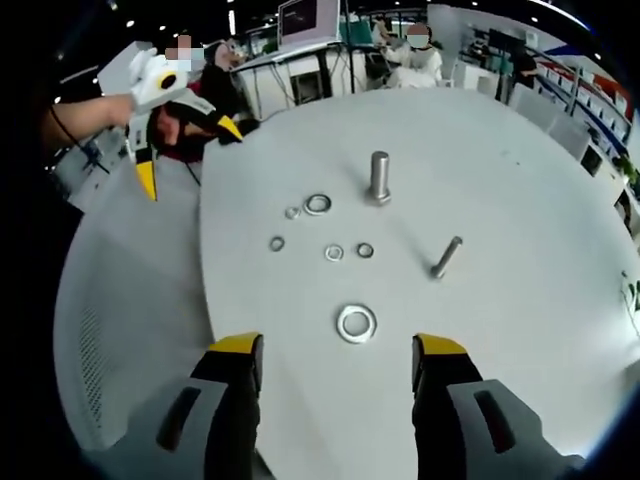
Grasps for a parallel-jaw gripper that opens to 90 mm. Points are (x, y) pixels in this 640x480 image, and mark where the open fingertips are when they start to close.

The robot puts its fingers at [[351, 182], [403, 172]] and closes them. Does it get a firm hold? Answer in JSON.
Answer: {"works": true}

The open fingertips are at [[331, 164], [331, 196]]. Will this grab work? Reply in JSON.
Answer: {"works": false, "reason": "misses"}

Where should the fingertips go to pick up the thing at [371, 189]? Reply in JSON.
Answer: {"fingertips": [[360, 178], [397, 178]]}

